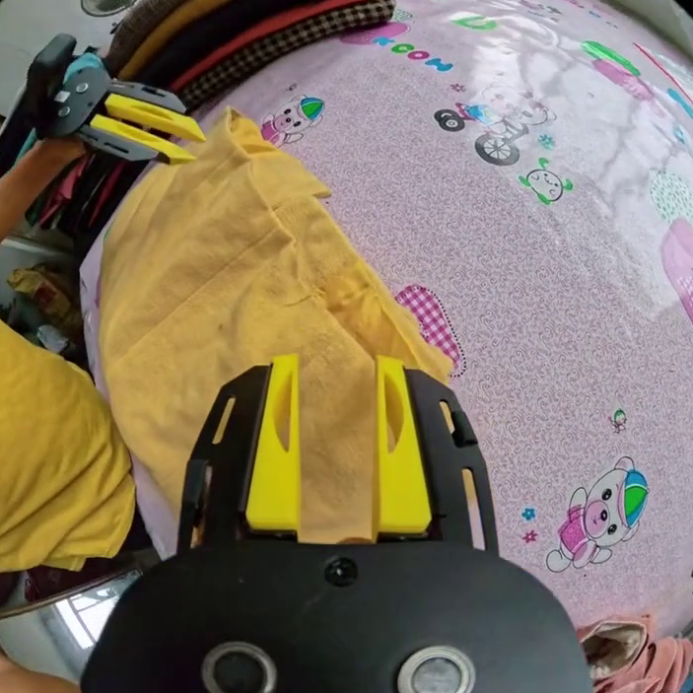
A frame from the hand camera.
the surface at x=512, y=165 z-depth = 11 in
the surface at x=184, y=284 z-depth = 11 in
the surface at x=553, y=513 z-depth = 9 in
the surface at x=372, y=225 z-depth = 13 in
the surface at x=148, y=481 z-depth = 16 in
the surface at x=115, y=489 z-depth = 15 in
